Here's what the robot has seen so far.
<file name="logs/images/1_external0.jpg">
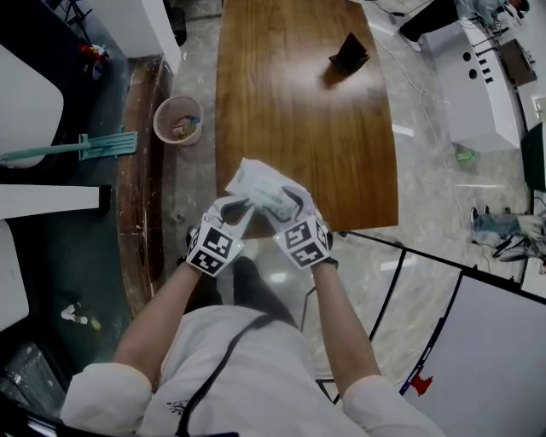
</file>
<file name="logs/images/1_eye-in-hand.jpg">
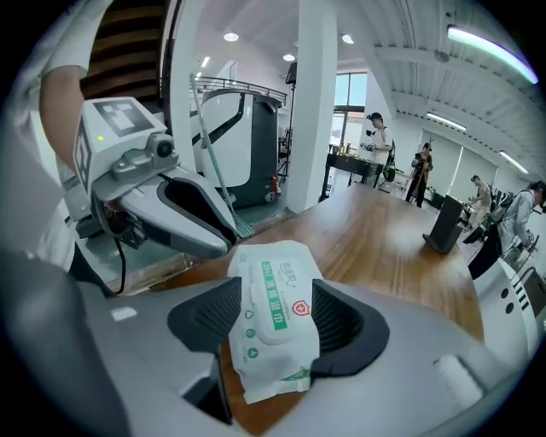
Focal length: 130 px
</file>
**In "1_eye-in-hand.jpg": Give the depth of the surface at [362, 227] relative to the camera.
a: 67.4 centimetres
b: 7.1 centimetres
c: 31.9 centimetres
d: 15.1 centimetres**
c: 31.9 centimetres

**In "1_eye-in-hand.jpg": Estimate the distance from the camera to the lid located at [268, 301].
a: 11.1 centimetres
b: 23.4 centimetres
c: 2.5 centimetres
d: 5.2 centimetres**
a: 11.1 centimetres

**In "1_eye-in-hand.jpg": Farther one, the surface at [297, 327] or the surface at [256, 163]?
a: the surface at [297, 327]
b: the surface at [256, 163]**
b: the surface at [256, 163]

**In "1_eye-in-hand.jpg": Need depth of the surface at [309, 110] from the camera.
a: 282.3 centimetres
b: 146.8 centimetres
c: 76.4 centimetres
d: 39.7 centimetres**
c: 76.4 centimetres

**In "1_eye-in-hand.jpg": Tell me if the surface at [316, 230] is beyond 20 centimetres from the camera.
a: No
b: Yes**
b: Yes

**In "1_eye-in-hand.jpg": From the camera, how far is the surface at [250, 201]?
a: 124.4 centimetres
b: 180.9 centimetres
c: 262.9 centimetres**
a: 124.4 centimetres

